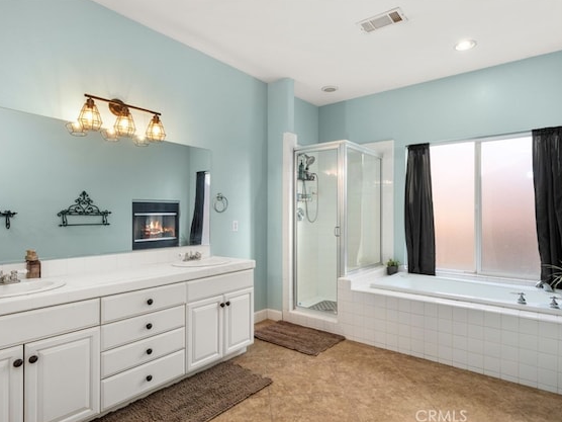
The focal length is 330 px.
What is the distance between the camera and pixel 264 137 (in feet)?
13.1

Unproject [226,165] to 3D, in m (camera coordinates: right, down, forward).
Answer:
(-0.56, -0.48, 3.51)

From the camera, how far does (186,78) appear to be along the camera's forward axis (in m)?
3.13

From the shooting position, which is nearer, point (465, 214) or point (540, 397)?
point (540, 397)

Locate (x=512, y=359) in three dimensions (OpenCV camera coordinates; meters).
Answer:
(1.75, 1.12, 2.45)

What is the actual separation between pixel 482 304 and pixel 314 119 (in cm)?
320

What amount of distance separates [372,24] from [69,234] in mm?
2802

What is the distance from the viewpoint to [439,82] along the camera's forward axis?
3.80 metres

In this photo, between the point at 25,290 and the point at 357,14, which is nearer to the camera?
the point at 25,290

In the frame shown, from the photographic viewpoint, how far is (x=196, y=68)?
3222 millimetres

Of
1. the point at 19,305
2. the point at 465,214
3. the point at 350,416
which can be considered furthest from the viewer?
the point at 465,214

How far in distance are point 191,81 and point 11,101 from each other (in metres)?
1.43

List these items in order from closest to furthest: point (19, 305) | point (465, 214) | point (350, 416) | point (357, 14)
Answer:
point (19, 305), point (350, 416), point (357, 14), point (465, 214)

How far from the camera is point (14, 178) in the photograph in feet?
6.96

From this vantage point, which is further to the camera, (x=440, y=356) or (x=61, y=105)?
(x=440, y=356)

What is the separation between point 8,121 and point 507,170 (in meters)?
4.35

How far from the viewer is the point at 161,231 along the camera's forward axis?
289cm

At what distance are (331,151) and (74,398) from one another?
3.01 meters

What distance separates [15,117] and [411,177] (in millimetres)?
3738

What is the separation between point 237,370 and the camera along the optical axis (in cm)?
266

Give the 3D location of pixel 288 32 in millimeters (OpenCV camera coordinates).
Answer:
(69, -1535, 2871)

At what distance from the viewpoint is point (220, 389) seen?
2385 mm

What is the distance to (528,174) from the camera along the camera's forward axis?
339cm
